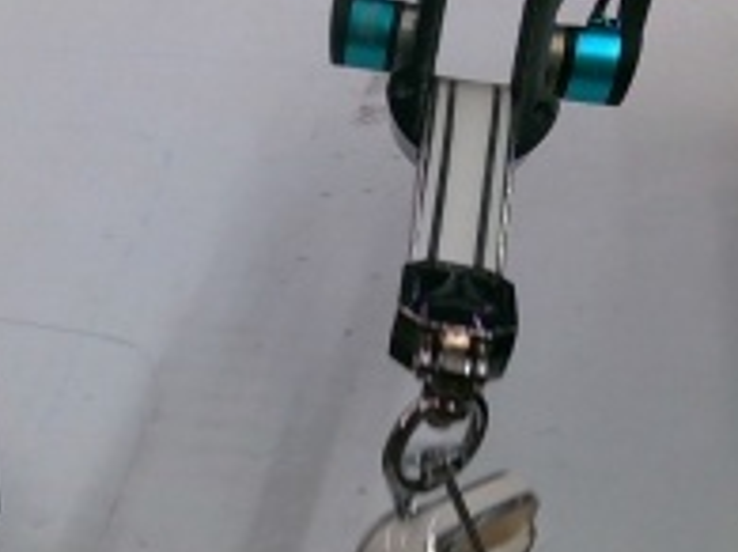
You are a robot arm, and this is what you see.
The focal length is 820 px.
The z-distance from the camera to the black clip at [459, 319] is 12.5 centimetres.
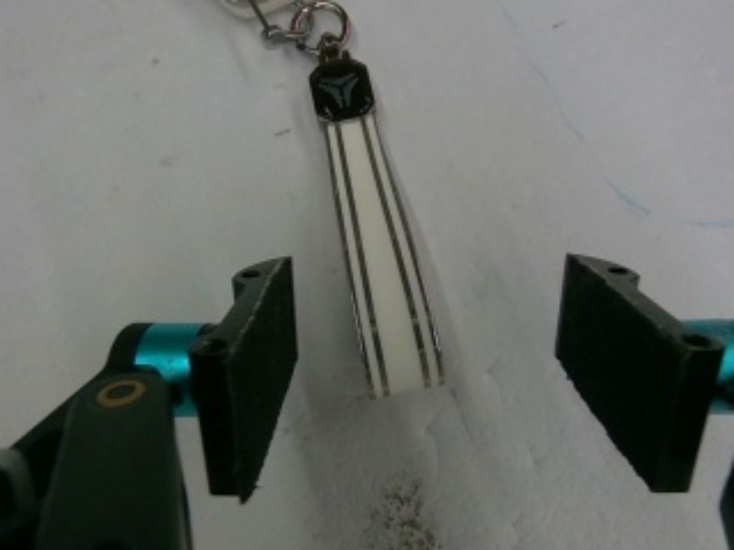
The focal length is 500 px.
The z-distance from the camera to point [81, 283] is 13.2 centimetres.
